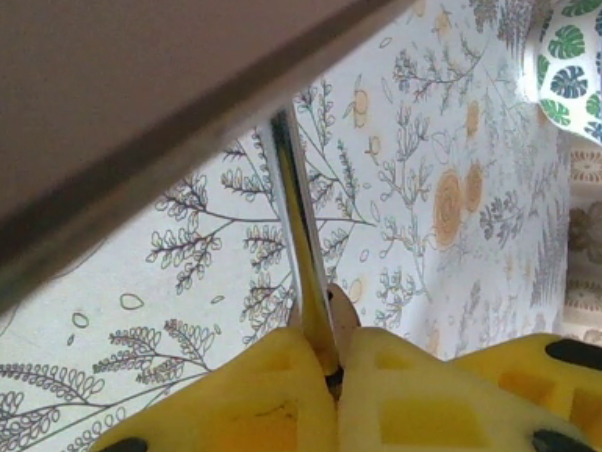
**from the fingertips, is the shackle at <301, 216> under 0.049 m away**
Yes

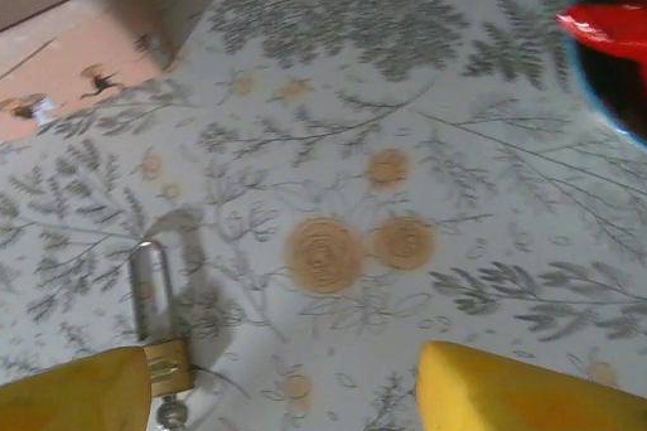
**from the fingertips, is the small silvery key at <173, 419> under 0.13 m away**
No

